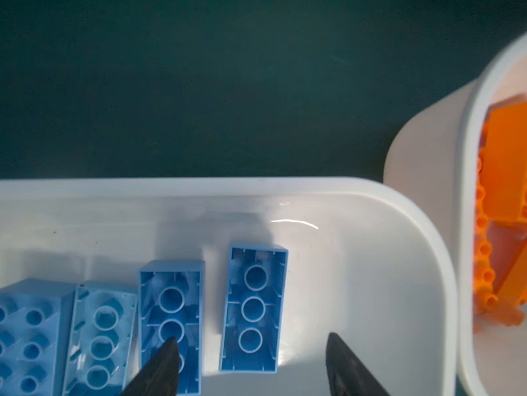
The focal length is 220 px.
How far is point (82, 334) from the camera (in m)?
0.12
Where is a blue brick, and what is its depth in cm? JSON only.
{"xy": [171, 281], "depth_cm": 11.9}
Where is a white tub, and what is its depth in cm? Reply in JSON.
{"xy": [437, 165], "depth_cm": 9.8}
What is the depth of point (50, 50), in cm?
12.3
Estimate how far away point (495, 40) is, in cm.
15.0
